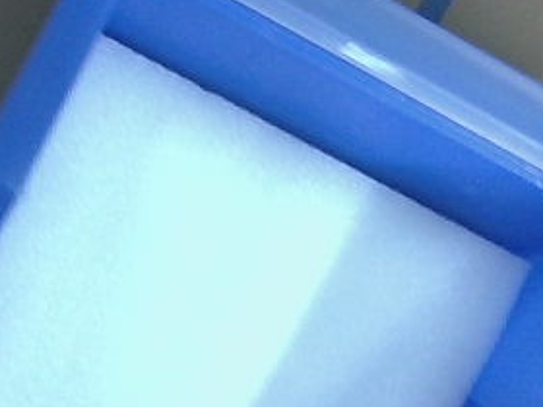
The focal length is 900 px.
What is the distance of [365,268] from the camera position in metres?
0.337

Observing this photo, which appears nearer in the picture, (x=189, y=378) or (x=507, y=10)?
(x=189, y=378)

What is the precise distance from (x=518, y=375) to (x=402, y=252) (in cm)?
6.0

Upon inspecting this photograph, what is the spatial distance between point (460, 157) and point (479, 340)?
0.265 feet

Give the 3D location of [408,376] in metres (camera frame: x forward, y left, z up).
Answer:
(0.347, -0.051, -0.066)

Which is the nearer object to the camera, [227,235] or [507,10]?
[227,235]

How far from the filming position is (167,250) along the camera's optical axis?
1.041 ft

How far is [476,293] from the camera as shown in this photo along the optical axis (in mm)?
350

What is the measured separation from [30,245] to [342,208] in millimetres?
114

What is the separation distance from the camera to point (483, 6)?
1.159 feet

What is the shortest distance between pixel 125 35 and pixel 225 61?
1.41 inches

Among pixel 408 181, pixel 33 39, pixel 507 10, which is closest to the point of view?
pixel 33 39

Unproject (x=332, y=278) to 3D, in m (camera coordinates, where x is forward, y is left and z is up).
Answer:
(0.334, -0.022, -0.027)

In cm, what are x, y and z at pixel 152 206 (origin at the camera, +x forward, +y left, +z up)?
(31.5, 4.2, -0.1)

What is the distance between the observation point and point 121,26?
299 mm

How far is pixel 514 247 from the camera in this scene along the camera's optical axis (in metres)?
0.351

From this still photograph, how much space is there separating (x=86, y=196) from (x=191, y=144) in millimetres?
41

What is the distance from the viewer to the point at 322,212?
33.0 cm

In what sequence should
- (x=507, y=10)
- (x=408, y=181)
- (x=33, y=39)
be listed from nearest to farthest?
1. (x=33, y=39)
2. (x=408, y=181)
3. (x=507, y=10)

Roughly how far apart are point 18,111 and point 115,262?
0.085 metres

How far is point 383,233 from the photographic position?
1.108 feet

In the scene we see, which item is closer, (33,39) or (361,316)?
(33,39)

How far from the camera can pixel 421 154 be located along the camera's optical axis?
315 mm
